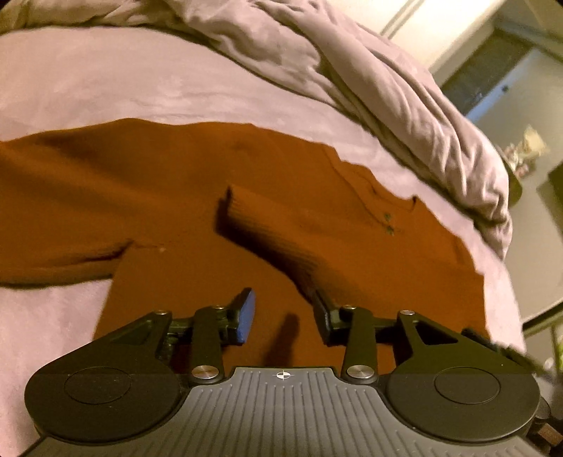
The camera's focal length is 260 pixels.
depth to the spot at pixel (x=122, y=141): 7 inches.
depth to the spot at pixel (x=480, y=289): 13 inches.
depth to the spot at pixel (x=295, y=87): 16 inches.
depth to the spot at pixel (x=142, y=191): 7 inches.
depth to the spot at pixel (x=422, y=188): 18 inches.
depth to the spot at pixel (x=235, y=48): 14 inches.
